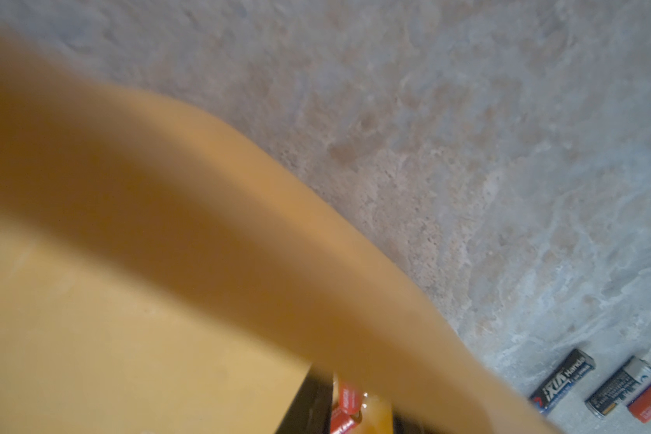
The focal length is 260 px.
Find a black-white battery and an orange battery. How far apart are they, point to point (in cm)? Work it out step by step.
Black-white battery: at (634, 374), depth ~ 15.7 cm
Orange battery: at (649, 405), depth ~ 17.7 cm
Gap in the image plane ~ 4.4 cm
Depth gap = 17.7 - 15.7 = 2.0 cm
Distance = sqrt(gap in the image plane**2 + depth gap**2) = sqrt(4.4**2 + 2.0**2) = 4.8 cm
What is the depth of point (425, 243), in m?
0.099
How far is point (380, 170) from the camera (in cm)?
8.5
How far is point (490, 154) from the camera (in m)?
0.090
